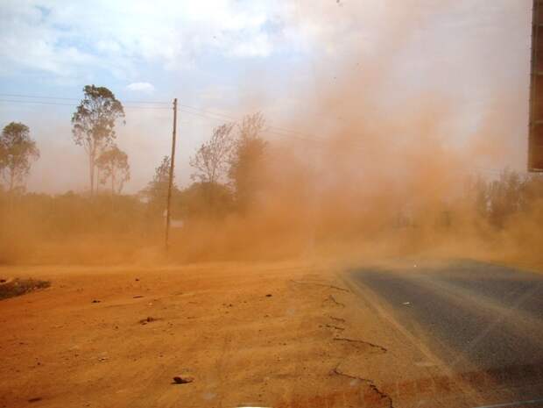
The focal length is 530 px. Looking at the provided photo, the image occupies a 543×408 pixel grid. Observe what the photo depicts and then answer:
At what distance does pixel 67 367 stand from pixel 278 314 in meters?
4.33

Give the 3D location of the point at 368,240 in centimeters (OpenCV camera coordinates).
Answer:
(703, 267, 3816)

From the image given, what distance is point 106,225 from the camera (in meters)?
44.9

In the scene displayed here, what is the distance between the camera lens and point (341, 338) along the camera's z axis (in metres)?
8.23

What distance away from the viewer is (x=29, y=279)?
18.5 metres

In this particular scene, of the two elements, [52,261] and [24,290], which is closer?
[24,290]

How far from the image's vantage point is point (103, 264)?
91.5ft

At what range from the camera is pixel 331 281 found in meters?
15.6

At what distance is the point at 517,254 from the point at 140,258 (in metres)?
20.2

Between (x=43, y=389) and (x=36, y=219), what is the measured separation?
124 ft

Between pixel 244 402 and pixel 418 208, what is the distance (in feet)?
116

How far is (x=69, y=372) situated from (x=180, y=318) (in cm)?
347

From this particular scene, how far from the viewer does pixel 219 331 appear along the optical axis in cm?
893

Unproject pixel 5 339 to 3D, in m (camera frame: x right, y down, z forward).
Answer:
(-4.47, 2.27, 8.83)

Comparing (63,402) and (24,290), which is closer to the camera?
(63,402)

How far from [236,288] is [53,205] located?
3468 cm

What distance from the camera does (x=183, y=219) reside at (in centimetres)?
4169

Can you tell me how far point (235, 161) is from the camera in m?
40.5

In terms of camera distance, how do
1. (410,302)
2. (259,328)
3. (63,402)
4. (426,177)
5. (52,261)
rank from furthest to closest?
(426,177) → (52,261) → (410,302) → (259,328) → (63,402)

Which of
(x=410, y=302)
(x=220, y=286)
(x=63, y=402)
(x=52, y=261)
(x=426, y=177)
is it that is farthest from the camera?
(x=426, y=177)

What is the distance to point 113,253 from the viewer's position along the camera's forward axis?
32.6m

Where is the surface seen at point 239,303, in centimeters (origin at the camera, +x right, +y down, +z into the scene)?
(-71, 221, 1175)
